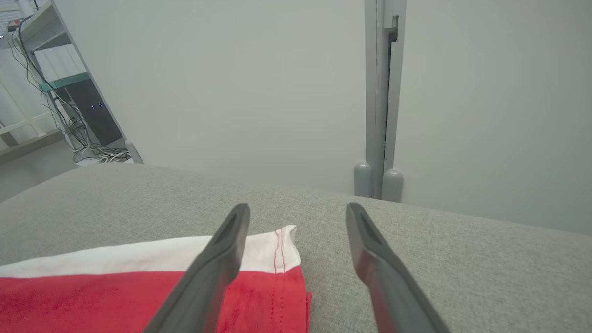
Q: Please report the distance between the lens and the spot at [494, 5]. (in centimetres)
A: Around 31.5 cm
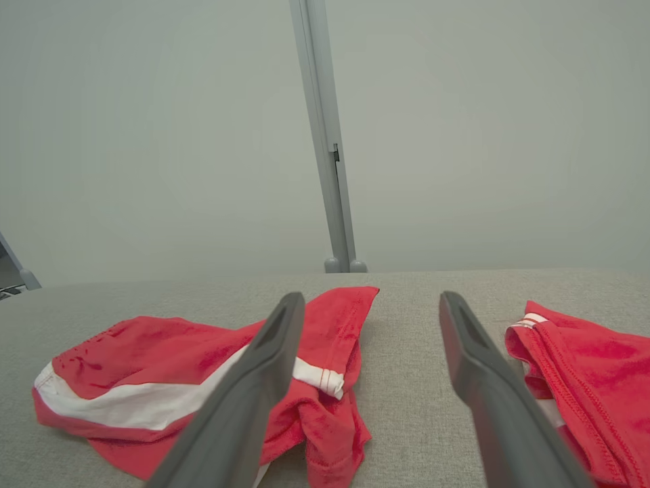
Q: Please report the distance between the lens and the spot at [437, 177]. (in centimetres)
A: Around 66.5 cm
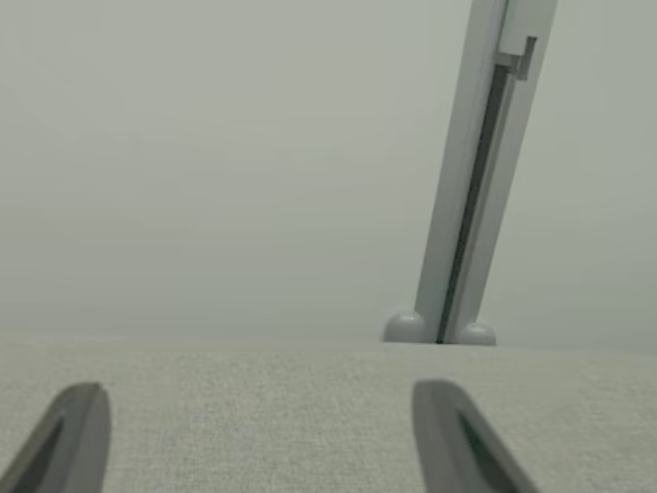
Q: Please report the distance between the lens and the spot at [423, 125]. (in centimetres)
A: Around 70.8 cm
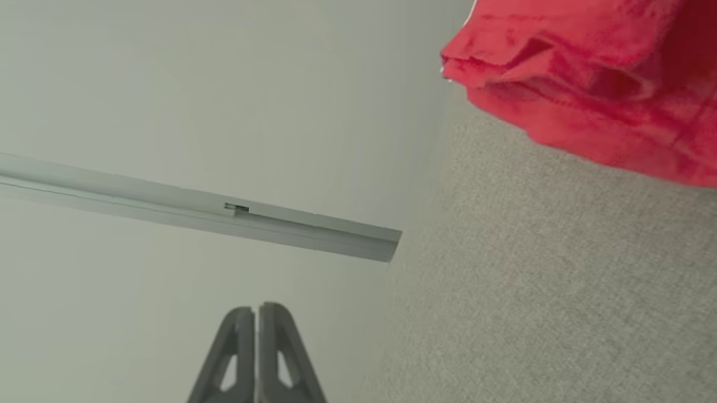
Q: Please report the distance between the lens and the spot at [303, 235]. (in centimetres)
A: Around 75.1 cm
